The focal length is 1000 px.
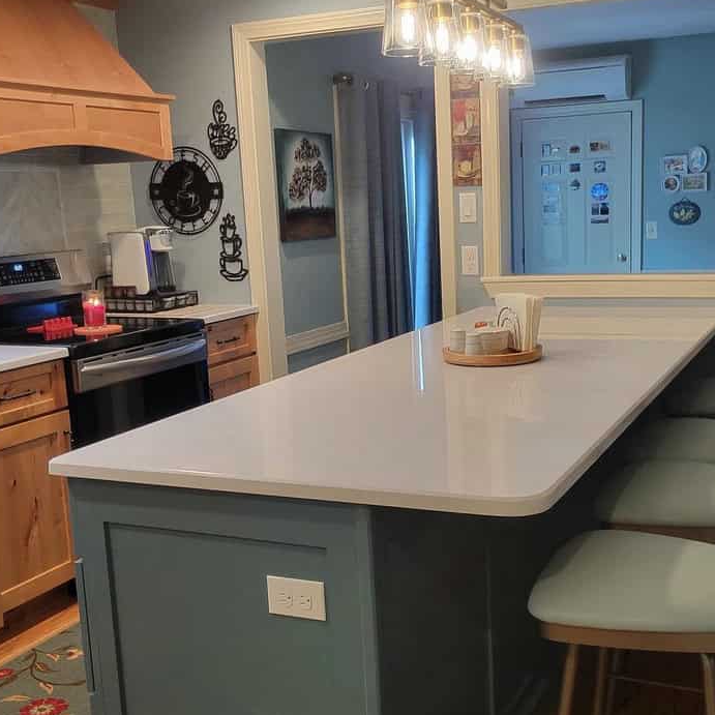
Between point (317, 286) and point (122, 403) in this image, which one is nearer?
point (122, 403)

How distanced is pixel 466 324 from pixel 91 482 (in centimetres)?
186

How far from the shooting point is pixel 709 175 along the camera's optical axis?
715 cm

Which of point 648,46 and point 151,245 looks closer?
point 151,245

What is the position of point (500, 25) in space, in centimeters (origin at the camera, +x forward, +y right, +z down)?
(297, 42, -97)

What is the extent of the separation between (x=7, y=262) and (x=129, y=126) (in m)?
0.73

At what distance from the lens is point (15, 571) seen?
327 centimetres

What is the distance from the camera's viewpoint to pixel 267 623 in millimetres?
1742

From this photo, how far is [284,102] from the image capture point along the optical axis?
5.11 meters

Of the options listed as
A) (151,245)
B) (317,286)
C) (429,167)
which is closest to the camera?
(151,245)

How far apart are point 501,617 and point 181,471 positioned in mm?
920

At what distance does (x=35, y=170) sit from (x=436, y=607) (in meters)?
3.08

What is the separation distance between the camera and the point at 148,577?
1847mm

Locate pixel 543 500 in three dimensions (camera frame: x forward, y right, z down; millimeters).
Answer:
(1483, 279, 214)

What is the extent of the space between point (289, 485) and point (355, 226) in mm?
4169

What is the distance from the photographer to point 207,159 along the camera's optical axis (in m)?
4.60

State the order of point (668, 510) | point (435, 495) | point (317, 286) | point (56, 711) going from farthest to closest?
1. point (317, 286)
2. point (56, 711)
3. point (668, 510)
4. point (435, 495)

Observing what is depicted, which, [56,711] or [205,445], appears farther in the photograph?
[56,711]

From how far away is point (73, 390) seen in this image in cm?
350

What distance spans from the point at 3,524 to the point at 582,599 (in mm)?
2176

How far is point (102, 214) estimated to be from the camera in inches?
183

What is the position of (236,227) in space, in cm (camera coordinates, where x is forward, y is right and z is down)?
(458, -55, -59)

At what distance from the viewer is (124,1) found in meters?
4.64
